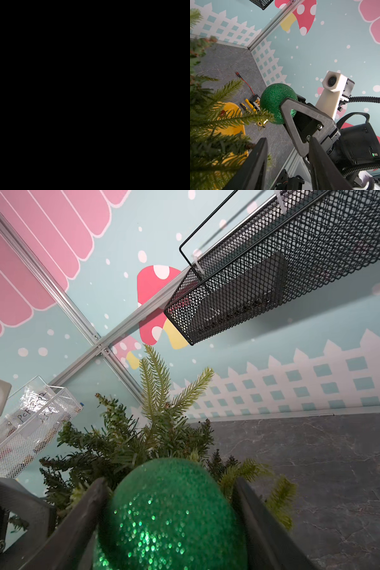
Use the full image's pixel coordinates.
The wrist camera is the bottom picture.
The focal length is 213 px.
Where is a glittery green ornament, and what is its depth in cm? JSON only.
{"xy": [170, 518], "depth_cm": 6.7}
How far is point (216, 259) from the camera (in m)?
0.41
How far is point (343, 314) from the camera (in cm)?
40.0
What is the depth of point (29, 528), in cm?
13.9
